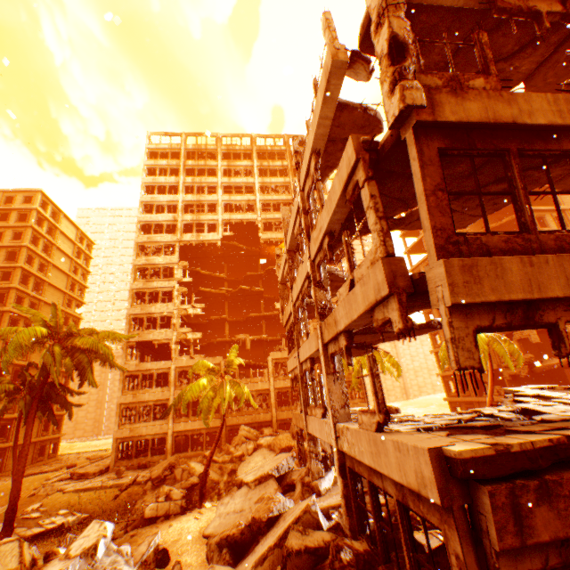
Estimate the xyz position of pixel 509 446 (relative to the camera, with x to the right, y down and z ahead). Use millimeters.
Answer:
(3016, 2168, 3822)

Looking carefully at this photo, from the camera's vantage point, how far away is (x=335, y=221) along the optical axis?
8055 mm

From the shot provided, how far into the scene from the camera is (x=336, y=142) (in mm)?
9570

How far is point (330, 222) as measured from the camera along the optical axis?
8.07 m

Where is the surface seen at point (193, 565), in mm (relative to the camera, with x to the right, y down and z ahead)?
(-3156, 9682, 9852)

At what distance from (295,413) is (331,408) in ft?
28.2

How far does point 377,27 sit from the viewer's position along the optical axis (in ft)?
17.6

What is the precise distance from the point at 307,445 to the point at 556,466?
10.2m

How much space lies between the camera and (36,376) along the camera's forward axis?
20.1 metres

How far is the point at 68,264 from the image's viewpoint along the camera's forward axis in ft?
155

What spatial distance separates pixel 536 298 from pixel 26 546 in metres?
14.5

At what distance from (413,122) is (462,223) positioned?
6.33m

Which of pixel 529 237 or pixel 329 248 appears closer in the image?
pixel 529 237

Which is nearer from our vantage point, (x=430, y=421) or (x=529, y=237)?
(x=529, y=237)

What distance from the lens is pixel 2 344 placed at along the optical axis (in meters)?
33.7

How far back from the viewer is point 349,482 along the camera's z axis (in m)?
7.79

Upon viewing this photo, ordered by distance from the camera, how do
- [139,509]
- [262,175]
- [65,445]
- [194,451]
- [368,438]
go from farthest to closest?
1. [65,445]
2. [262,175]
3. [194,451]
4. [139,509]
5. [368,438]

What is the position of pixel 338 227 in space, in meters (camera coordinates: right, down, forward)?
(1.58, -1.69, 8.38)

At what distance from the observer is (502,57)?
725 cm

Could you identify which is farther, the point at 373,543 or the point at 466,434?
the point at 373,543

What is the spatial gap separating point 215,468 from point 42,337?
14484 mm

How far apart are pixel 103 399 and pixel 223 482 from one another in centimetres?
6328

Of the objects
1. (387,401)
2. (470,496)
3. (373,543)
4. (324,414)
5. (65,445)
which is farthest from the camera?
(387,401)
